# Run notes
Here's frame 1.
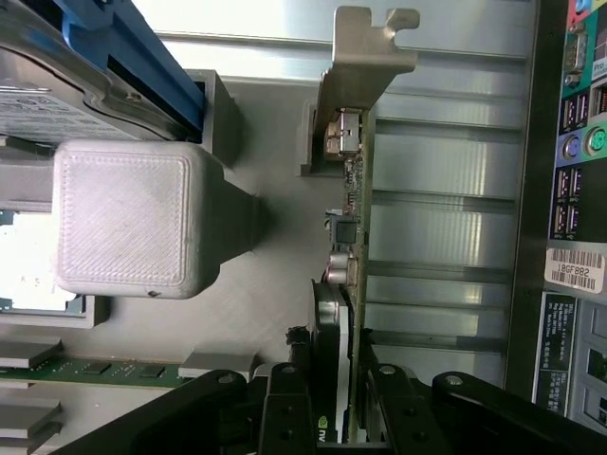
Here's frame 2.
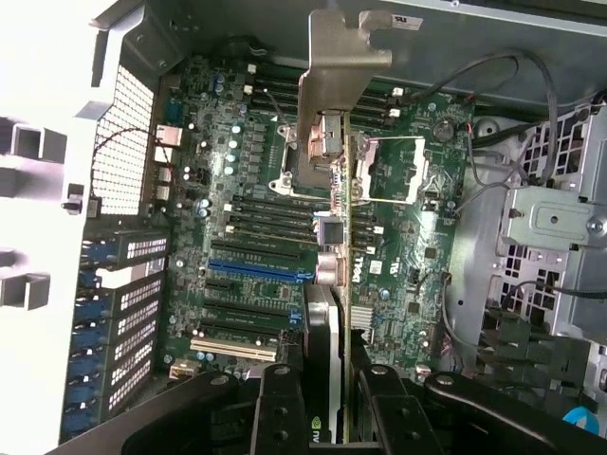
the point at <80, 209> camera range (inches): 9.0
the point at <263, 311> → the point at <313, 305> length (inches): 10.0
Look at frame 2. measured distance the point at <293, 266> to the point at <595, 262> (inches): 10.3
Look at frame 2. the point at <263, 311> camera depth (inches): 14.9
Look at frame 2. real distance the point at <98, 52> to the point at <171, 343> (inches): 10.7
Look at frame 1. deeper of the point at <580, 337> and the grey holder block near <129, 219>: point at <580, 337>
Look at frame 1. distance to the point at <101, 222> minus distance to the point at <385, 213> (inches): -5.6
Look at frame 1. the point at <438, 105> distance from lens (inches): 8.1
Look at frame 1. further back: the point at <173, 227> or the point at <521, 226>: point at <521, 226>
